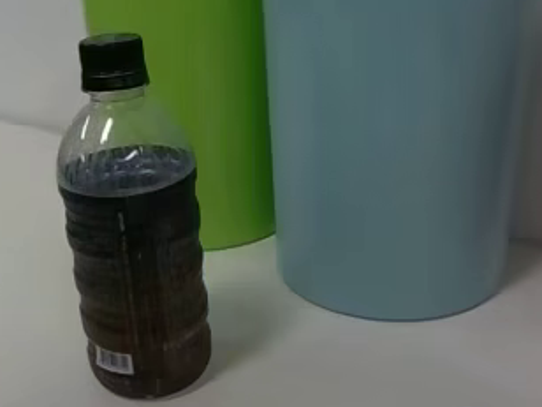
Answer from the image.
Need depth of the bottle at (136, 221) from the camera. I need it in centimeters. 32cm
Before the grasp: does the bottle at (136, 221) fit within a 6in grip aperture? Yes
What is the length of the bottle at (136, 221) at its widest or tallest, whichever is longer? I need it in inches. 7in
